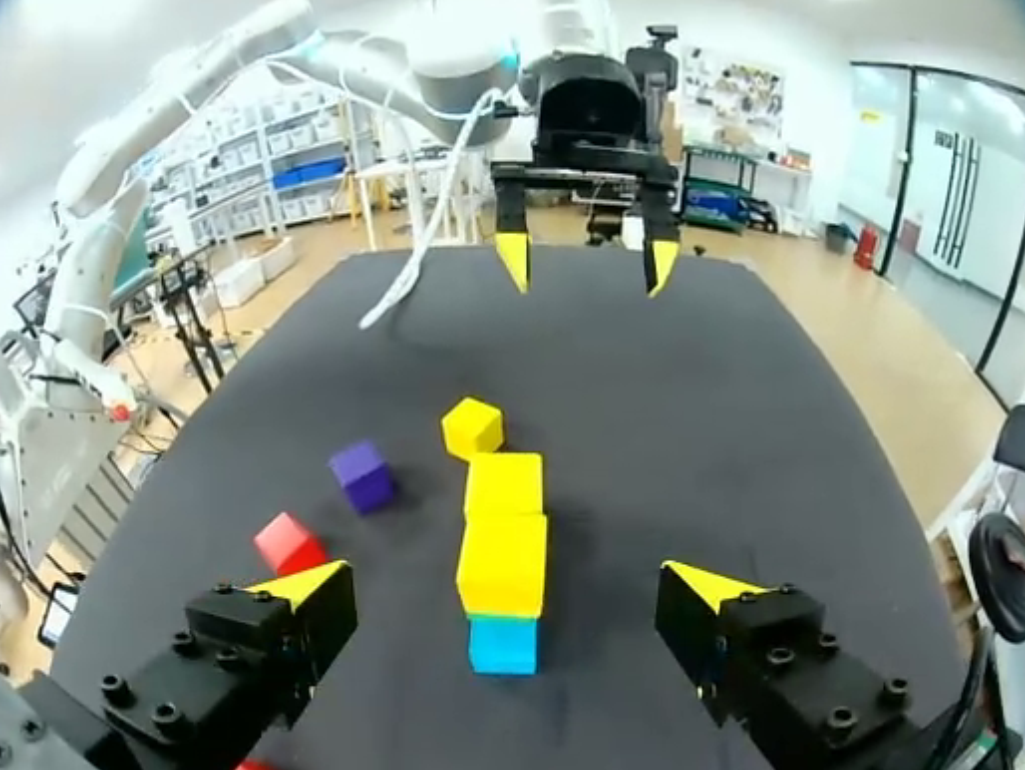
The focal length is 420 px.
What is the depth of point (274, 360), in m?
0.408
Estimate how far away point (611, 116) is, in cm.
22.8
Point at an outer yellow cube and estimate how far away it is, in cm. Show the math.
Location: (505, 483)
Endpoints: (467, 485), (541, 485)
Size in the image = 541 − 467 = 74 px
True size ≈ 2.9 cm
Depth = focal length × true size ÷ size in the image = 420 × 2.9 ÷ 74 = 16.5 cm
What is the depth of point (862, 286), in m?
2.599
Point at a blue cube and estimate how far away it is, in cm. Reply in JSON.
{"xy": [359, 469], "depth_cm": 25.0}
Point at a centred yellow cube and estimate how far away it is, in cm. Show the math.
Location: (505, 549)
Endpoints: (459, 563), (545, 567)
Size in the image = √((545 − 459)² + (567 − 563)²) = 86 px
True size ≈ 3.0 cm
Depth = focal length × true size ÷ size in the image = 420 × 3.0 ÷ 86 = 14.7 cm
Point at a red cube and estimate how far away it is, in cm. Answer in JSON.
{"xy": [290, 545], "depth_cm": 20.7}
